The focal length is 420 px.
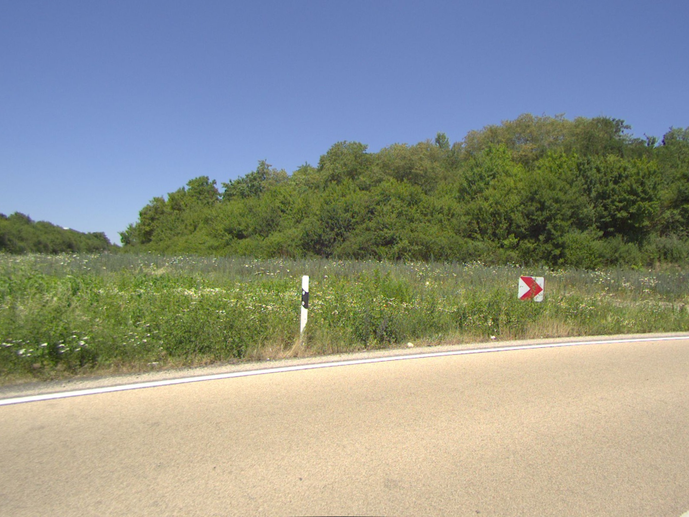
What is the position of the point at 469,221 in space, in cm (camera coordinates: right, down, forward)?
(1249, -354, 4253)

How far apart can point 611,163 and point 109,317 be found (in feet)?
146

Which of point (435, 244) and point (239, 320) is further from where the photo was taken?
point (435, 244)

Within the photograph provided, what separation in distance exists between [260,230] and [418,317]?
1830 inches

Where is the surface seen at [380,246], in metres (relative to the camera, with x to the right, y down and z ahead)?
(3.61, -1.20, 42.96)

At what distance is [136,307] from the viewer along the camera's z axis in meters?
6.78

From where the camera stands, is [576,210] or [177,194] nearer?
[576,210]

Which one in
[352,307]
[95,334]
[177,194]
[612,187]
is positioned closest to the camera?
[95,334]

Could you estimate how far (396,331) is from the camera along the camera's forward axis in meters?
7.27

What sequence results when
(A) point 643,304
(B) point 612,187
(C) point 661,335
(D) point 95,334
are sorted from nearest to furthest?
1. (D) point 95,334
2. (C) point 661,335
3. (A) point 643,304
4. (B) point 612,187

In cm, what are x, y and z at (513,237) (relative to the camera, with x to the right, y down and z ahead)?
(1558, -184, 3923)

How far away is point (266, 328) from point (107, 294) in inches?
164

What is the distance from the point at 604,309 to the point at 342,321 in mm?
6455

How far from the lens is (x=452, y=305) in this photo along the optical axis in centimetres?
897

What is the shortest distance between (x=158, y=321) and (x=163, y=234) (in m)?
60.8

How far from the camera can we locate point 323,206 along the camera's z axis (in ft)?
168

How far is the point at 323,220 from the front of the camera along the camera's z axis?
47686 millimetres

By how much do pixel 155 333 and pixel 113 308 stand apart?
6.28 feet

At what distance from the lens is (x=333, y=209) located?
4713 cm

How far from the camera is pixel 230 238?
52551 mm

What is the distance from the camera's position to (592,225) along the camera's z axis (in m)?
39.4

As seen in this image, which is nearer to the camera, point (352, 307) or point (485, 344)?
point (485, 344)

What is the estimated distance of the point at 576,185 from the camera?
3971cm
